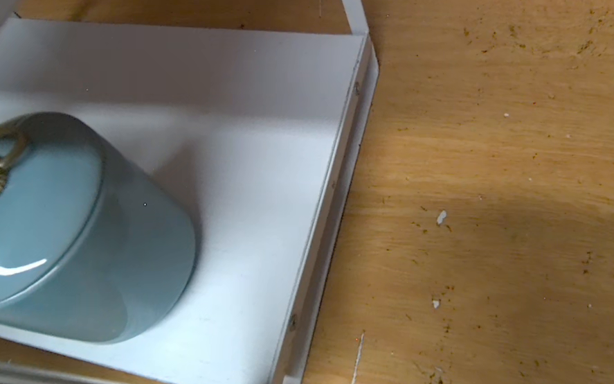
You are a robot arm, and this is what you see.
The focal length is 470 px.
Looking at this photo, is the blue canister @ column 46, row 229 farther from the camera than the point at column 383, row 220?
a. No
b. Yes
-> a
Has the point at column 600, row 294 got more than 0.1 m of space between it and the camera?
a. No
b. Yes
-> b
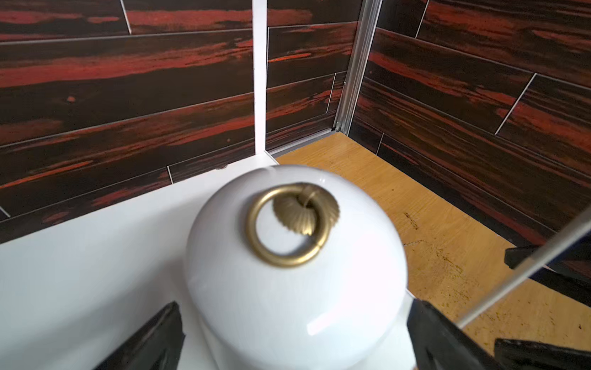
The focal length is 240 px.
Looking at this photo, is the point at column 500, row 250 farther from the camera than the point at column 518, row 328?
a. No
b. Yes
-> b
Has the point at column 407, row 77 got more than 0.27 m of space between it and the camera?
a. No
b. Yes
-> b
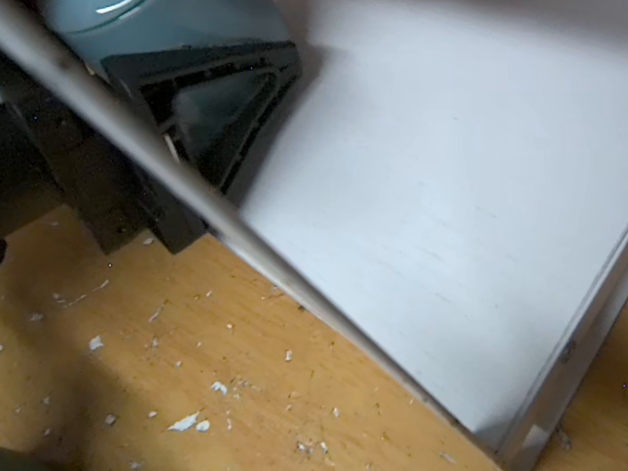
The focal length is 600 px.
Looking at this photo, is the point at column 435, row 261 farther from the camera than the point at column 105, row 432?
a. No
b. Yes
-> a
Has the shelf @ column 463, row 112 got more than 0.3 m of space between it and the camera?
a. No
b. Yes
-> a
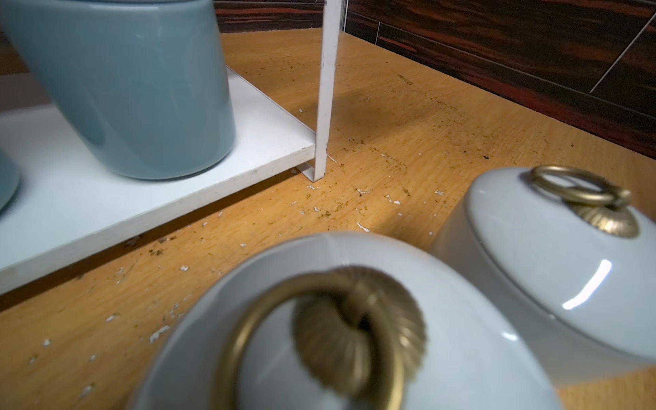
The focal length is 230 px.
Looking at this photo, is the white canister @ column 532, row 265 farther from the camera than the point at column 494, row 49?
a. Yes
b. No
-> b
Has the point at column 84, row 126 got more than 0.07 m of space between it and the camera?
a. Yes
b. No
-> a
